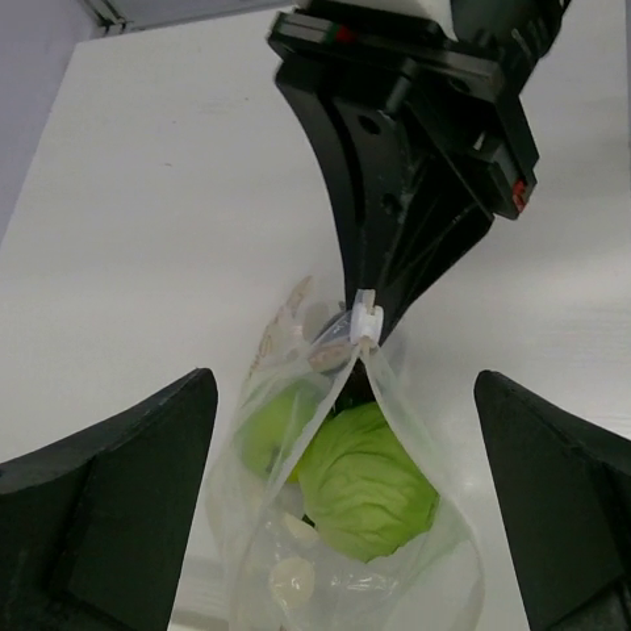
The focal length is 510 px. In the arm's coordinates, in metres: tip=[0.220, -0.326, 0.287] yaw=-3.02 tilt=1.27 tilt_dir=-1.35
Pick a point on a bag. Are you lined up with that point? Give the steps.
Bag: at (289, 584)
Going straight down, the gripper lands at: (455, 475)
Offset right in the image ≈ -0.126 m
Offset up in the image ≈ -0.078 m
Image right, in the arm's axes = (cos(yaw), sin(yaw)) = (cos(-3.02), sin(-3.02)) = (-0.993, -0.121)
Image up, in the arm's axes = (-sin(yaw), cos(yaw)) = (0.121, -0.993)
Move = offset right × image right + offset up × image up = -0.126 × (-0.993, -0.121) + (-0.078) × (0.121, -0.993) = (0.116, 0.093) m
Target = tip + move = (0.220, -0.326) + (0.116, 0.093) = (0.336, -0.233) m
Length of the move = √(0.116² + 0.093²) = 0.149 m
Lined up (within 0.02 m)? 0.149 ≥ 0.02, so no
